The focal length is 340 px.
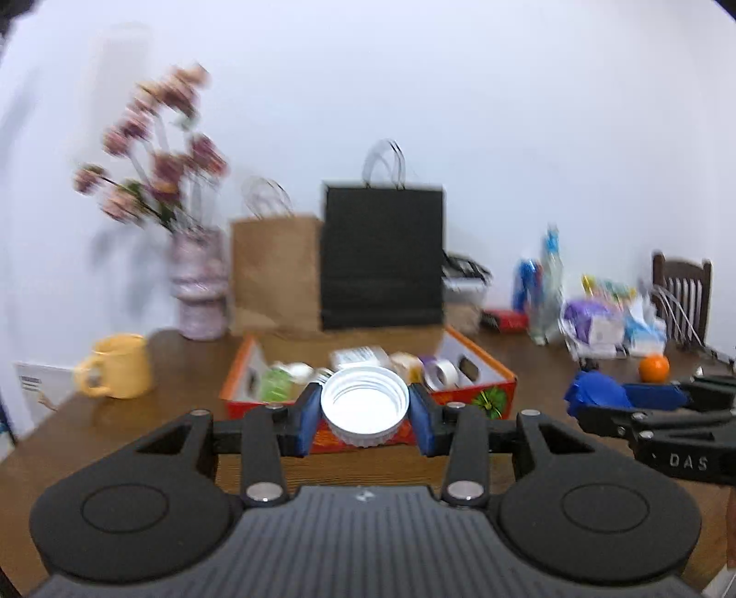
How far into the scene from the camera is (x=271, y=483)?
63mm

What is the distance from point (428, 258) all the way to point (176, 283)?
1.765 ft

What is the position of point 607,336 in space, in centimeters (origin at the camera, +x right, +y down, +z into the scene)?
(50.3, 6.3, 58.8)

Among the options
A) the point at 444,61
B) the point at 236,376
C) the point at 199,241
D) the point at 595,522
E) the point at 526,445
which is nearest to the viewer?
the point at 595,522

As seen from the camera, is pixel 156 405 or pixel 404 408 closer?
pixel 404 408

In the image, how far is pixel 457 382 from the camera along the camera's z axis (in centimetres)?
47.5

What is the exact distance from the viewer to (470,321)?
75.6cm

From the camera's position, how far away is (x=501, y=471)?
0.302 metres

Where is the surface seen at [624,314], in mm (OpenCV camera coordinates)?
(592, 18, 626)

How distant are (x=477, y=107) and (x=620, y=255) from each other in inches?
25.10

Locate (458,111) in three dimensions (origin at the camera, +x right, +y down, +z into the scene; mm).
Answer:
(229, -488, 735)

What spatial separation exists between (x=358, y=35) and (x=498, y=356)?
2.719 feet

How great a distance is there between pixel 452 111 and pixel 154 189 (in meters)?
0.698

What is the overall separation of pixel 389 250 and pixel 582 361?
0.449 m

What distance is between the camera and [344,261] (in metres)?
0.689

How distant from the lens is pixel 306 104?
2.300 feet

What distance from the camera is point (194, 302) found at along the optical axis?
0.672 m

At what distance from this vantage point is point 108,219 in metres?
0.705

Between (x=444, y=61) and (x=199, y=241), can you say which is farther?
(x=444, y=61)

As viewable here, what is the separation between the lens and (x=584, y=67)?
716 millimetres

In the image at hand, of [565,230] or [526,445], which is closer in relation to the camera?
[526,445]

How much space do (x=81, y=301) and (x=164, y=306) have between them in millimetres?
311

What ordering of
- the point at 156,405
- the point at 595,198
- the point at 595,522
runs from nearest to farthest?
the point at 595,522
the point at 156,405
the point at 595,198
